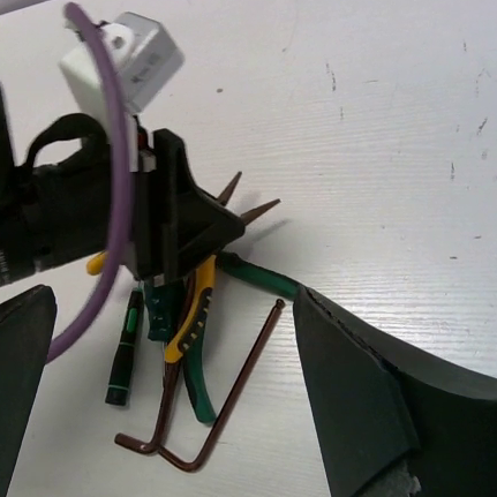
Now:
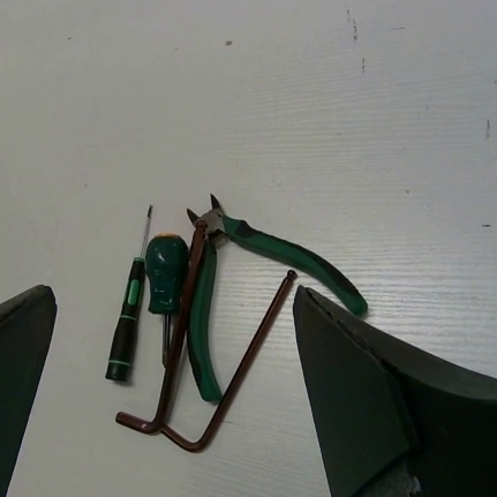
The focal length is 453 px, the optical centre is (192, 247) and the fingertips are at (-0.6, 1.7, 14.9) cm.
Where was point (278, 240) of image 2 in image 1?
[266, 271]
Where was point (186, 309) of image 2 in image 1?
[182, 336]
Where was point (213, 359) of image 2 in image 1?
[208, 382]
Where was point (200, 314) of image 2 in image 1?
[195, 340]
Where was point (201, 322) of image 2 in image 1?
[195, 347]
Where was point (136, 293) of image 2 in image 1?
[134, 321]
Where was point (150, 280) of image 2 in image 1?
[148, 309]
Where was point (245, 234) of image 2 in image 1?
[236, 265]
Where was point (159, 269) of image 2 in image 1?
[157, 298]
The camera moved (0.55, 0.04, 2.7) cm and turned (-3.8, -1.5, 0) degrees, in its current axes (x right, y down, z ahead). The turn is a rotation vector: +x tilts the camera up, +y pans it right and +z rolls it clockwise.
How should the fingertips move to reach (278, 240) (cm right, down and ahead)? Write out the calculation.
In image 1: (266, 271)
Lens distortion: small
Without the rotation = (266, 271) rotated by (3.8, 1.5, 0) degrees = (278, 241)
Parallax in y = 241 - 240 = 1 px, too small to triangulate
Depth: about 32.0 cm
Right of the camera = (x - centre x) * depth / focal length = (278 - 192) * 32.0 / 453 = 6.1 cm
Down from the camera = (y - centre y) * depth / focal length = (240 - 247) * 32.0 / 453 = -0.5 cm
From the fingertips = (right, down, depth) - fingertips = (6.1, -0.5, 32.0) - (-0.6, 1.7, 14.9) = (6.7, -2.2, 17.1) cm
Between the fingers? no
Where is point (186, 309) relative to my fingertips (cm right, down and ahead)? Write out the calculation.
In image 1: (182, 336)
Lens distortion: small
Without the rotation = (182, 336) rotated by (3.8, 1.5, 0) degrees = (194, 305)
Parallax in x = 194 - 186 = 8 px, too small to triangulate
Depth: about 32.5 cm
Right of the camera = (x - centre x) * depth / focal length = (186 - 192) * 32.5 / 453 = -0.4 cm
Down from the camera = (y - centre y) * depth / focal length = (309 - 247) * 32.5 / 453 = 4.4 cm
From the fingertips = (right, down, depth) - fingertips = (-0.4, 4.4, 32.5) - (-0.6, 1.7, 14.9) = (0.2, 2.7, 17.6) cm
Between the fingers? no
